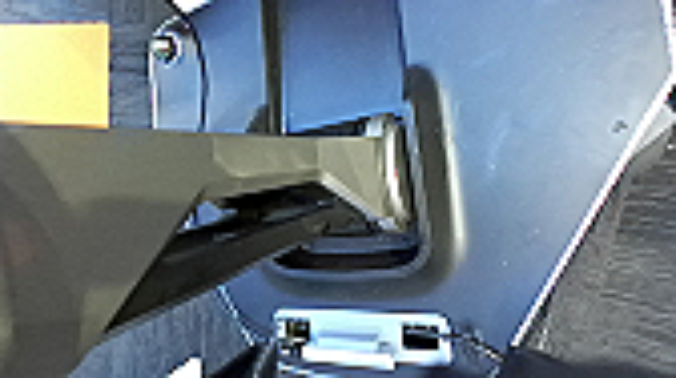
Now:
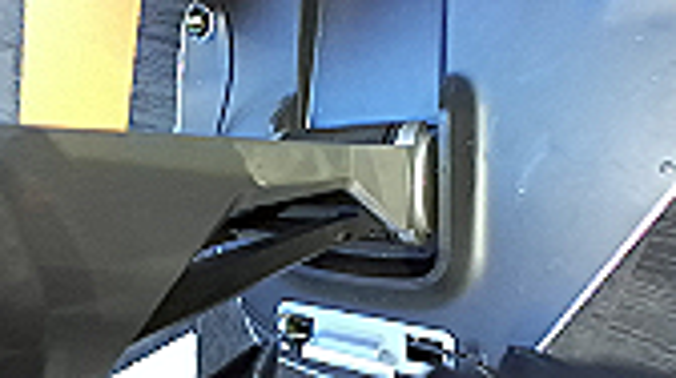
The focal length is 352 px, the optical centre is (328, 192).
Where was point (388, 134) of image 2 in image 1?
[356, 129]
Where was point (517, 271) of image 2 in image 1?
[497, 246]
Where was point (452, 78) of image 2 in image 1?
[412, 70]
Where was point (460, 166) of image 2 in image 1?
[431, 153]
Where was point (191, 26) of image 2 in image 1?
[158, 51]
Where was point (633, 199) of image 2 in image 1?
[595, 161]
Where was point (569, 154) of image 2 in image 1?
[530, 128]
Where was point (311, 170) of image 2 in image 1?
[279, 163]
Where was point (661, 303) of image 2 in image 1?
[646, 264]
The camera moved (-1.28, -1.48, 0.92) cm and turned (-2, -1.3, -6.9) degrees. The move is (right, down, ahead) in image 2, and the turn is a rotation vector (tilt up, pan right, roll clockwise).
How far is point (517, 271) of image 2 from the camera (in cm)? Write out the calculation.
In image 1: (497, 246)
Lens distortion: small
Corrected for the turn = (497, 246) rotated by (2, 1.3, 6.9) degrees = (499, 254)
Parallax in x = 499 - 517 = -18 px
Pixels from centre = 499 - 328 = 171 px
Depth = (focal length * move right - pixels from centre * move ahead) / parallax = (352 * (-1.28) - 171 * 0.92) / (-18) = (-450.56 - 157.32) / (-18) = -607.88 / (-18) = 33.8 cm
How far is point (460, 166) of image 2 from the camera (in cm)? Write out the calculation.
In image 1: (431, 153)
Lens distortion: small
Corrected for the turn = (431, 153) rotated by (2, 1.3, 6.9) degrees = (445, 154)
Parallax in x = 445 - 460 = -15 px
Pixels from centre = 445 - 328 = 117 px
Depth = (focal length * move right - pixels from centre * move ahead) / parallax = (352 * (-1.28) - 117 * 0.92) / (-15) = (-450.56 - 107.64) / (-15) = -558.2 / (-15) = 37.2 cm
